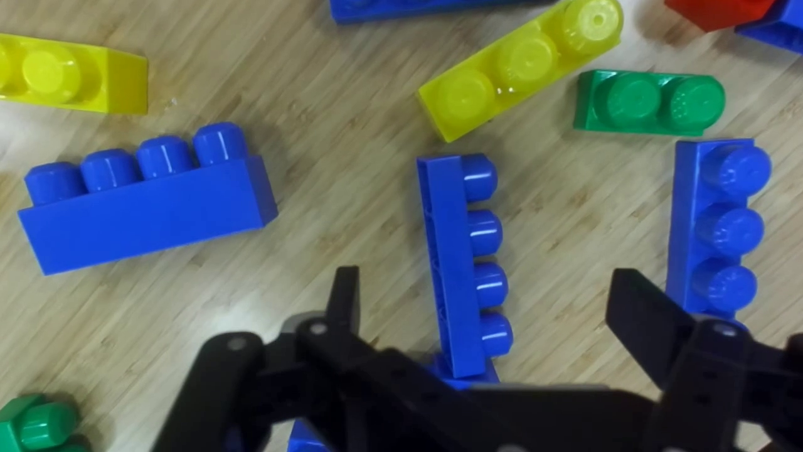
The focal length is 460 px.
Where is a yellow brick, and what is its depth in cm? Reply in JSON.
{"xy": [57, 74], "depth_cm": 19.9}
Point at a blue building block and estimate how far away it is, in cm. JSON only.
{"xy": [104, 217], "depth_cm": 23.9}
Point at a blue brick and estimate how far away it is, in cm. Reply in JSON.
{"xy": [455, 177], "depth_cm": 23.1}
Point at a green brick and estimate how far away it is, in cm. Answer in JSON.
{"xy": [631, 102], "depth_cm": 21.7}
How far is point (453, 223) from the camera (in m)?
0.235
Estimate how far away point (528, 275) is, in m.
0.276
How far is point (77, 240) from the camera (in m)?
0.242
